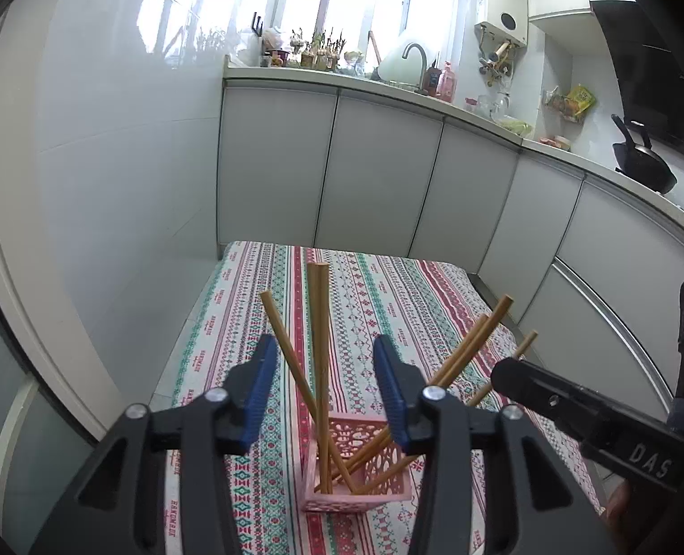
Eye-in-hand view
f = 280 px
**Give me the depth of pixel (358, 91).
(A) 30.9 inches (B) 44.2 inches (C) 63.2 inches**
A

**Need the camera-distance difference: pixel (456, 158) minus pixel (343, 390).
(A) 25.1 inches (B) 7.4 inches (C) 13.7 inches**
A

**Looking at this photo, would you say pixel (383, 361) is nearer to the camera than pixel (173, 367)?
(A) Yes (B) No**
A

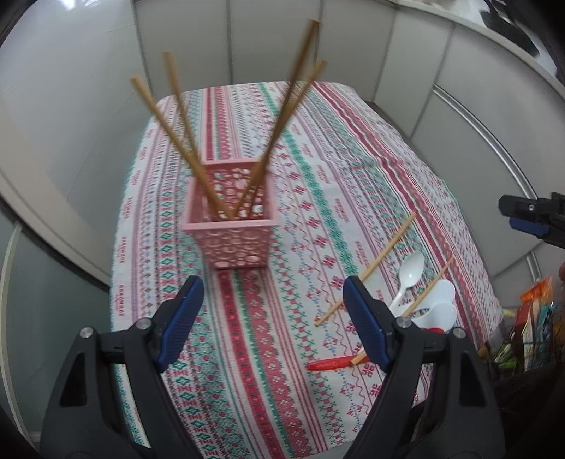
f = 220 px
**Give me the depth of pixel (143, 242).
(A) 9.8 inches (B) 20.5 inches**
A

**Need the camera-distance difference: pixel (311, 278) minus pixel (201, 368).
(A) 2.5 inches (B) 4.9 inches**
A

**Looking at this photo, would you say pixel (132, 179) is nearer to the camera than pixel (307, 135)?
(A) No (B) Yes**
B

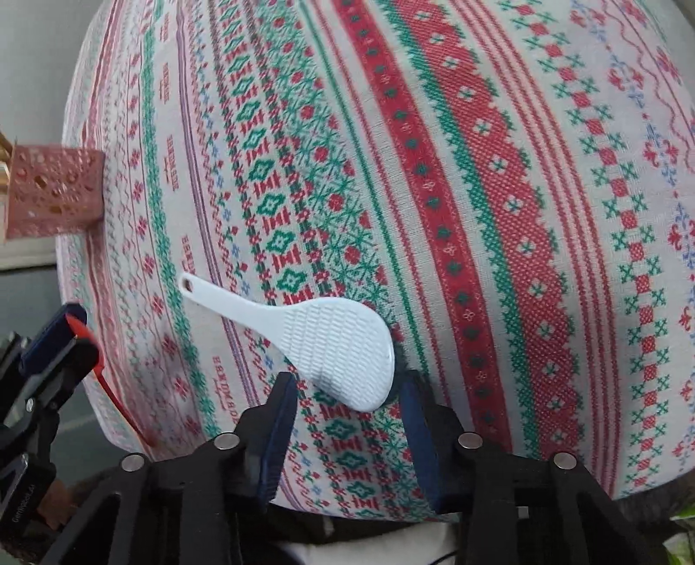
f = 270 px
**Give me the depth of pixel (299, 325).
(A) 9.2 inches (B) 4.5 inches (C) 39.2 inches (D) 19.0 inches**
B

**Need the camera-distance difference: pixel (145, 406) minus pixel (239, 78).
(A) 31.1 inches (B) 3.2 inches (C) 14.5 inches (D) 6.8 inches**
B

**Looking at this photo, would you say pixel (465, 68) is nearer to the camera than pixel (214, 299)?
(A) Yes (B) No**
A

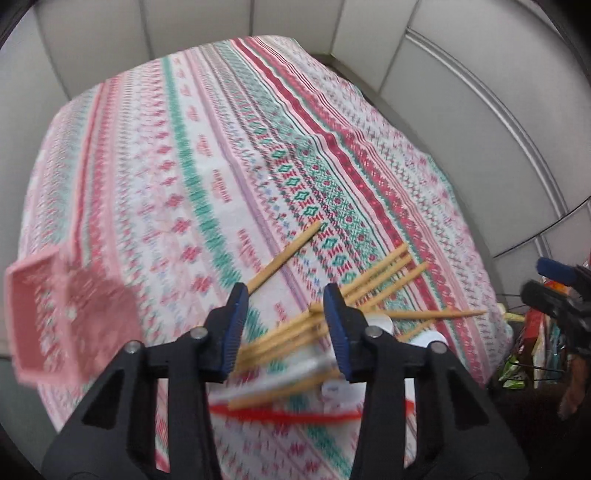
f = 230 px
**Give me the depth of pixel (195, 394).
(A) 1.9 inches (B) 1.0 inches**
A

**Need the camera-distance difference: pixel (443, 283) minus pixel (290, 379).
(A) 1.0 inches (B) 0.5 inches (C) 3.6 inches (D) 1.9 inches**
D

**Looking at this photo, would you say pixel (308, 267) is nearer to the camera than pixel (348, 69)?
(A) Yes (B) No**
A

